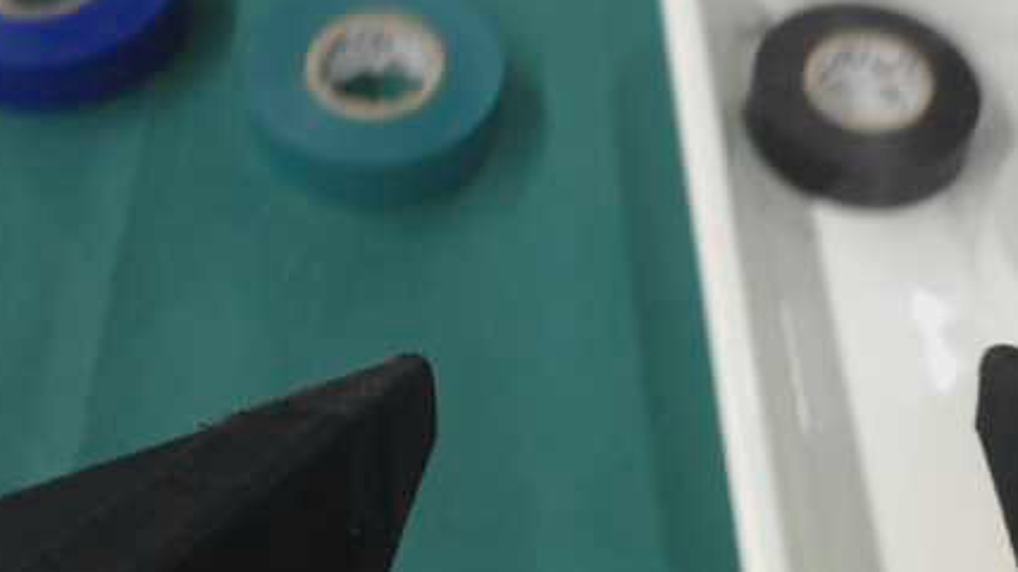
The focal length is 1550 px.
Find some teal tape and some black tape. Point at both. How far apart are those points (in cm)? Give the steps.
Teal tape: pixel (375, 82), depth: about 44.3 cm
Black tape: pixel (899, 163), depth: about 42.4 cm
Difference across the image: about 15.0 cm
Depth difference = 44.3 - 42.4 = 1.9 cm
Total distance = sqrt(difference across the image^2 + depth difference^2) = sqrt(15.0^2 + 1.9^2) = 15.1 cm
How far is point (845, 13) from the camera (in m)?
0.458
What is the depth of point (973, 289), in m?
0.425
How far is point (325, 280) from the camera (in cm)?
40.5
